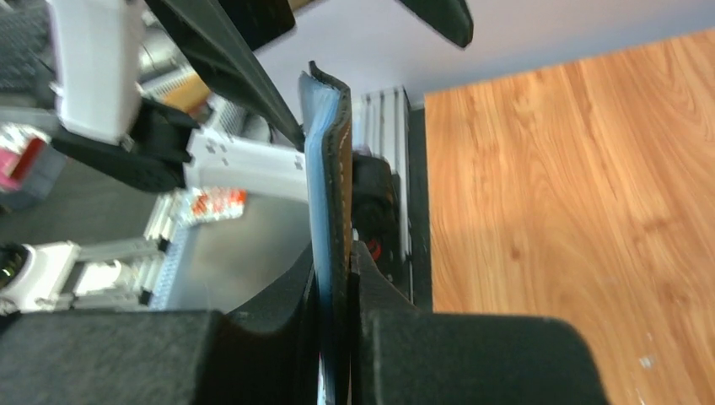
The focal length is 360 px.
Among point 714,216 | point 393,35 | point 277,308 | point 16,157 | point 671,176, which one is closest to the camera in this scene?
point 277,308

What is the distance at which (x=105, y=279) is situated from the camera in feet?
2.53

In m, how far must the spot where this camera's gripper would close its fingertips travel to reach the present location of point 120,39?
0.26

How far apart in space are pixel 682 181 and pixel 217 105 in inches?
32.30

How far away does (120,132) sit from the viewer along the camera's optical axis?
36.4 centimetres

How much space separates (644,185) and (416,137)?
35.1 cm

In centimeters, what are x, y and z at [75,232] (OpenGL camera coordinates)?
(-183.6, -21.1, -236.5)

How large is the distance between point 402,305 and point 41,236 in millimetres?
3265

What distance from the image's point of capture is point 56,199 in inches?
105.96

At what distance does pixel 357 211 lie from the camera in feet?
1.56

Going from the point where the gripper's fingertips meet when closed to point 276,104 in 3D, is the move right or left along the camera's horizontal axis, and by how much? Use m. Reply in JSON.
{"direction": "left", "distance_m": 0.026}

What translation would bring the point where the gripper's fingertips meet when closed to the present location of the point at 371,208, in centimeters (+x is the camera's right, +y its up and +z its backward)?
(2.8, 0.9, -32.2)

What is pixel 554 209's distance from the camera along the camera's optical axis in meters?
0.50

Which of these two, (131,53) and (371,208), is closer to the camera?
(131,53)

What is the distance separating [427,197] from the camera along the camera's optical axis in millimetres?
600

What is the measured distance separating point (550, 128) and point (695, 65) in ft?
0.71

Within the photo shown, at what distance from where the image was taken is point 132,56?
30.3cm

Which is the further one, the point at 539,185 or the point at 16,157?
the point at 16,157

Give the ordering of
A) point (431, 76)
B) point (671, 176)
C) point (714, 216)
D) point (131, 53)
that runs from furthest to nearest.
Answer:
point (431, 76) > point (671, 176) > point (714, 216) > point (131, 53)

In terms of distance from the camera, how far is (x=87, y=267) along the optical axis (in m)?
0.82

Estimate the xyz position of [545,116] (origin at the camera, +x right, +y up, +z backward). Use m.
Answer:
(0.310, 0.137, -0.584)

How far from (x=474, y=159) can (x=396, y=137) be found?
15.5 centimetres

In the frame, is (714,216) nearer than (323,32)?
Yes

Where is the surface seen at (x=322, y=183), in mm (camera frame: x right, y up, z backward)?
(-7, 4, -79)

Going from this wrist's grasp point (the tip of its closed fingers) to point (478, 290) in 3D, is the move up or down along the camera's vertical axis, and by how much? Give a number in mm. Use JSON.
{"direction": "down", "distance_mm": 101}

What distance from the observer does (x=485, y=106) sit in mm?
638

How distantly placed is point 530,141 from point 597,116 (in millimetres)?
101
